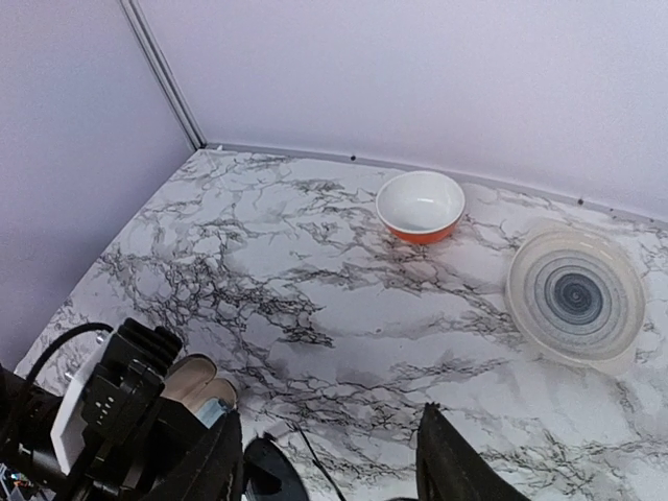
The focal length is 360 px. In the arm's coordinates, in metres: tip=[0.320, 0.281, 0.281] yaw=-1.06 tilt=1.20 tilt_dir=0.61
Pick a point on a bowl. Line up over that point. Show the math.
Bowl: pixel (419, 204)
Going straight down, the gripper lands at: (393, 486)
Error right in the image ≈ 0.077 m
Error up in the image ≈ 0.351 m
Image right, in the arm's axes = (cos(yaw), sin(yaw)) = (cos(-1.06), sin(-1.06)) = (0.489, -0.872)
Image up, in the arm's axes = (-sin(yaw), cos(yaw)) = (0.872, 0.489)
Move = error right · image right + error up · image up = 0.077 · (0.489, -0.872) + 0.351 · (0.872, 0.489) = (0.344, 0.104) m
Target = tip + move = (0.320, 0.281) + (0.344, 0.104) = (0.664, 0.385) m
Length of the move = √(0.344² + 0.104²) = 0.359 m
Lined up to begin with (within 0.02 m)? 0.359 ≥ 0.02, so no
